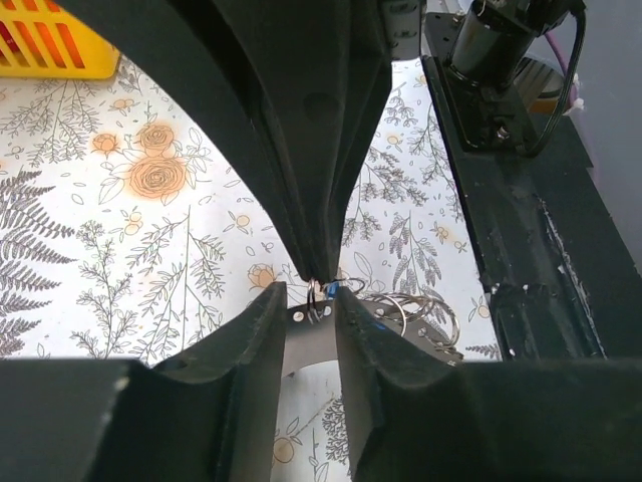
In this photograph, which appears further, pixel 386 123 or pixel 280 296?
pixel 386 123

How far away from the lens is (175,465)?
0.129 ft

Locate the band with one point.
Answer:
(308, 345)

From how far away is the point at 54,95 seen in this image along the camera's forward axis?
330 mm

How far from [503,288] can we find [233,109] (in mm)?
246

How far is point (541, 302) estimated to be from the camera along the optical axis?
27.2cm

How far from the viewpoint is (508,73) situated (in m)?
0.357

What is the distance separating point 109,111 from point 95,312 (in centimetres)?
17.8

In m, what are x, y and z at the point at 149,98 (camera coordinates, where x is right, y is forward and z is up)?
(-0.141, 0.338, 0.126)

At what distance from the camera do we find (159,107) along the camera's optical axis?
0.333 metres

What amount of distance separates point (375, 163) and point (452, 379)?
0.302 metres

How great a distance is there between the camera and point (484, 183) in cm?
32.3

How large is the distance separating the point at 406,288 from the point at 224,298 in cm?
12.2

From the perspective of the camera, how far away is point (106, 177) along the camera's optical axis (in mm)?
294

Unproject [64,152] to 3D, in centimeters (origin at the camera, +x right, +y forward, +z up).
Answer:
(-19.3, 30.2, 7.2)

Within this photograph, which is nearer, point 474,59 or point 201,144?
point 201,144

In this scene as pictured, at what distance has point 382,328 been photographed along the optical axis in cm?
9.9
